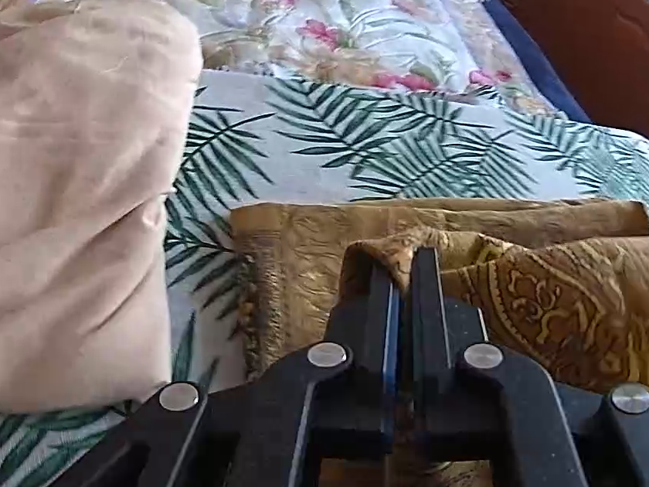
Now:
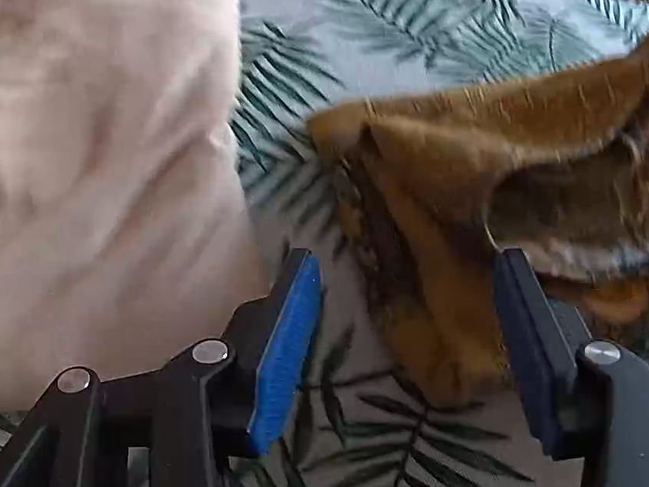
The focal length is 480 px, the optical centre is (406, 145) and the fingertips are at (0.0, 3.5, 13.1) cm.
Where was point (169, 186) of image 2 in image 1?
[102, 252]
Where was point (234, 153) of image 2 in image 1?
[163, 231]
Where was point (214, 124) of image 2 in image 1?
[149, 203]
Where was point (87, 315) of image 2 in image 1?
[20, 341]
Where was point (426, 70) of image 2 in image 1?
[350, 178]
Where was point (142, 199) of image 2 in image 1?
[79, 256]
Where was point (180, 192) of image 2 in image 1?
[110, 259]
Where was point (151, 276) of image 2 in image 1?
[74, 323]
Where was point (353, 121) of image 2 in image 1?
[266, 221]
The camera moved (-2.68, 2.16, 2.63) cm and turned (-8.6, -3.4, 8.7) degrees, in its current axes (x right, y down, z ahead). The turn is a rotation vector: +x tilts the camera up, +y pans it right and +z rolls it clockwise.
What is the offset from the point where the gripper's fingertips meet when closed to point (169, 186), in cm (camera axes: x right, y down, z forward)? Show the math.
Same point in image 1: (102, 252)
Lens distortion: too large to triangulate
Estimated depth ~ 15.5 cm
Right of the camera ~ -8.4 cm
Down from the camera ~ 1.5 cm
Offset = (right, down, depth) - fingertips = (-8.4, 1.5, 15.5) - (0.0, 3.5, 13.1) = (-8.4, -2.0, 2.4) cm
If I closed now, would that point be between the fingertips? no
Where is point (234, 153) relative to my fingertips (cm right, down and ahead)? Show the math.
Same point in image 1: (163, 231)
Lens distortion: too large to triangulate
Estimated depth ~ 18.1 cm
Right of the camera ~ -6.8 cm
Down from the camera ~ 0.3 cm
Offset = (right, down, depth) - fingertips = (-6.8, 0.3, 18.1) - (0.0, 3.5, 13.1) = (-6.8, -3.2, 5.0) cm
If I closed now, would that point be between the fingertips? no
